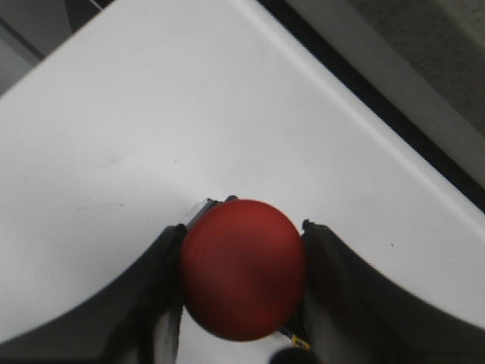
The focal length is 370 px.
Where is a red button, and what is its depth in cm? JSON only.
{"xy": [243, 261], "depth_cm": 10.2}
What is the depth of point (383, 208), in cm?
27.4
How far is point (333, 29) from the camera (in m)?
0.263
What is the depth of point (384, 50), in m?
0.241
